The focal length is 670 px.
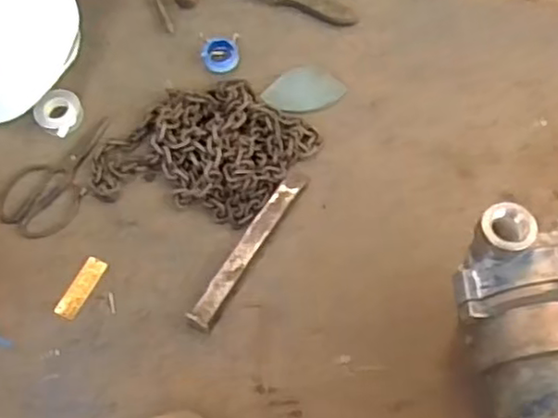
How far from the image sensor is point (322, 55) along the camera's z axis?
0.954 m

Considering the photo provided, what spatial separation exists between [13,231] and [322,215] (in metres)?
0.379

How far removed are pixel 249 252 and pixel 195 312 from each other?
94mm

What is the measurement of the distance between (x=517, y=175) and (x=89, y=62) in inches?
23.05

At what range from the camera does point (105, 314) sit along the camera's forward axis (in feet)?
2.533

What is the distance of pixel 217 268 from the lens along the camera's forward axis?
79.6 centimetres

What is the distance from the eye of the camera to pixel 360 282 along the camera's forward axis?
0.788m

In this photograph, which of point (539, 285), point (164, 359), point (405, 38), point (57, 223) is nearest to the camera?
point (539, 285)

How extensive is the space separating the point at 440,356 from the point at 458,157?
0.248 meters

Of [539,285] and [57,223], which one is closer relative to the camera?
[539,285]

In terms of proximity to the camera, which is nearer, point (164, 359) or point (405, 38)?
point (164, 359)

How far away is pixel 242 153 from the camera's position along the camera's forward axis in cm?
82.8

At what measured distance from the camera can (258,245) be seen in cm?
79.0

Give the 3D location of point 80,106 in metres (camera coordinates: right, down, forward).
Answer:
(-0.267, -0.138, 0.891)

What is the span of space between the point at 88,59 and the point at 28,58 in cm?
8.1

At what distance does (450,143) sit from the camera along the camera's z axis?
847 mm

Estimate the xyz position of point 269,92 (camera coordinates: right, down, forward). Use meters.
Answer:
(-0.013, -0.155, 0.895)

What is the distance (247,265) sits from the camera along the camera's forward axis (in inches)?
30.79

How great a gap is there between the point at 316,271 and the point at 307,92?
0.251m

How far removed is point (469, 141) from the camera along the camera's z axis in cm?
85.1

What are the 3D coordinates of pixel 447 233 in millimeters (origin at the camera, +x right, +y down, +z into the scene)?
(202, 29, 811)

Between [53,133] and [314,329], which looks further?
[53,133]

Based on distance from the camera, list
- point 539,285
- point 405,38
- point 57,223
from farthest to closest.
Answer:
point 405,38, point 57,223, point 539,285
